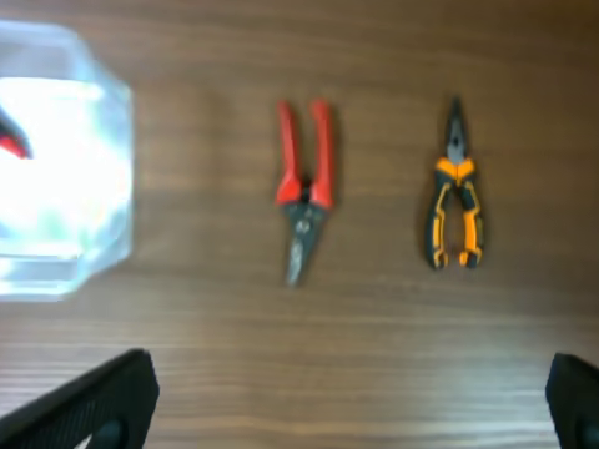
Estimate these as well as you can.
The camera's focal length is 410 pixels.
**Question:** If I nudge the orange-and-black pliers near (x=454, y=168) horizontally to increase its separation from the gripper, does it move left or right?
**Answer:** right

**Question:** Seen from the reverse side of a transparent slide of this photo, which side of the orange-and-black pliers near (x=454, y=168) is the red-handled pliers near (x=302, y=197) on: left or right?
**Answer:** right

